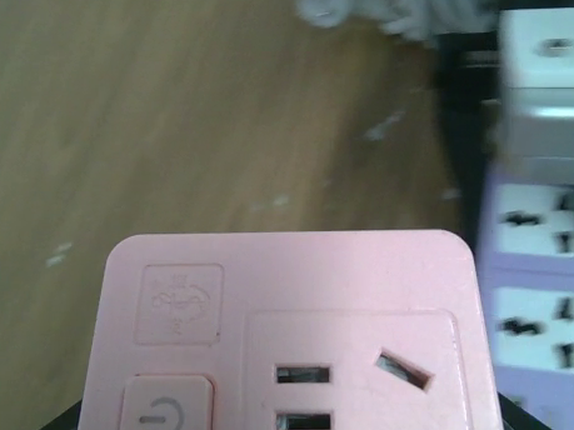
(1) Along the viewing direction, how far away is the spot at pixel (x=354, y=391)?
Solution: 67 mm
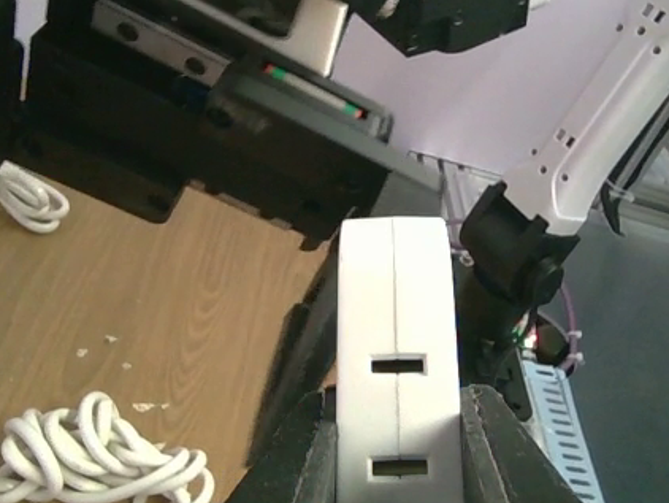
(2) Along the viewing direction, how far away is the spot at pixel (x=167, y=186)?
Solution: 196 mm
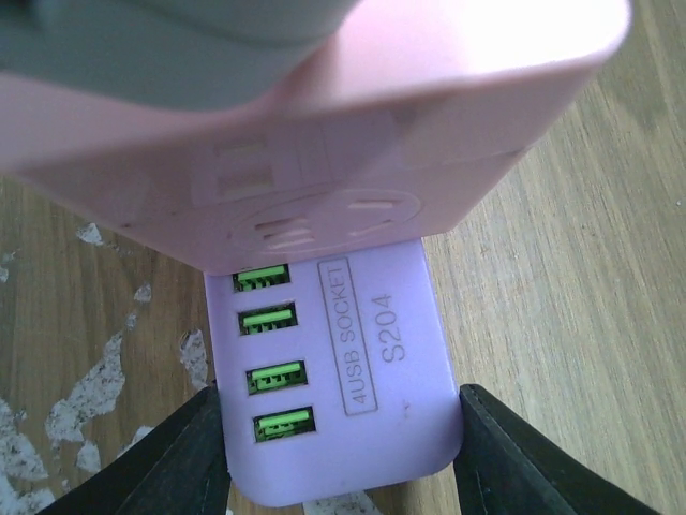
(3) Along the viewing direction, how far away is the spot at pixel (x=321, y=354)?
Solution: 85 mm
